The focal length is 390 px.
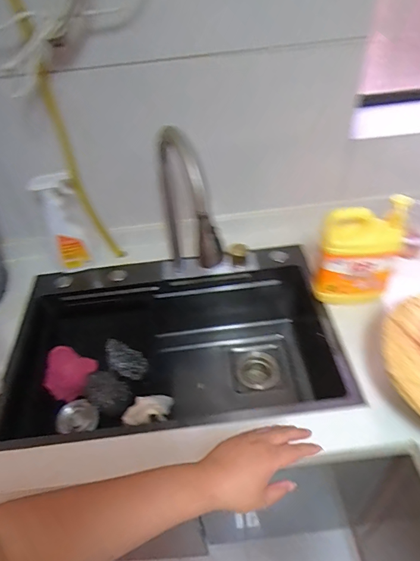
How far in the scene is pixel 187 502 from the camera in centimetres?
39.9

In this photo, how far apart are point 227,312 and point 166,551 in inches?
26.36

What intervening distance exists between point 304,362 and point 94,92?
78.5 cm

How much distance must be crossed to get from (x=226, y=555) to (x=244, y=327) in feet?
2.842

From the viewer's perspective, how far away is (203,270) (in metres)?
0.960

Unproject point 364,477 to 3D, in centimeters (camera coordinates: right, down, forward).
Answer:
(48.0, 60.9, 122.3)

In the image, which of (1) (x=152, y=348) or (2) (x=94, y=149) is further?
(1) (x=152, y=348)

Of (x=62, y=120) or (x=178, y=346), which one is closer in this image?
(x=62, y=120)

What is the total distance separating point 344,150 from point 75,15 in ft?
2.158

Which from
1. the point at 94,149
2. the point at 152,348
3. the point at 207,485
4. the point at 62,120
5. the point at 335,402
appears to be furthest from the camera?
the point at 152,348

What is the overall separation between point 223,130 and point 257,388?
64.8cm

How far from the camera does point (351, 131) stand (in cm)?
95.3

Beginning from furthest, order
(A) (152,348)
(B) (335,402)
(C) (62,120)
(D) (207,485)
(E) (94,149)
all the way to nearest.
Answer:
(A) (152,348), (E) (94,149), (C) (62,120), (B) (335,402), (D) (207,485)

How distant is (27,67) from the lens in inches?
25.69

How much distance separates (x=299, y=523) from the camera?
1.315 meters

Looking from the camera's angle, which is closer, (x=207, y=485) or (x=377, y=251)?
(x=207, y=485)

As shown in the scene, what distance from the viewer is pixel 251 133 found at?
1.012 m

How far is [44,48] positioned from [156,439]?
0.678m

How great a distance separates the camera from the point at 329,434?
0.652 meters

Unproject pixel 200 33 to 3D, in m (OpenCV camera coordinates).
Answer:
(-0.022, -0.545, 0.873)

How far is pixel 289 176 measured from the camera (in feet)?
3.357

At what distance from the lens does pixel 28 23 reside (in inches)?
26.22

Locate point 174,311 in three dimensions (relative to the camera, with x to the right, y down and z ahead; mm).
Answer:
(-90, 78, 1008)
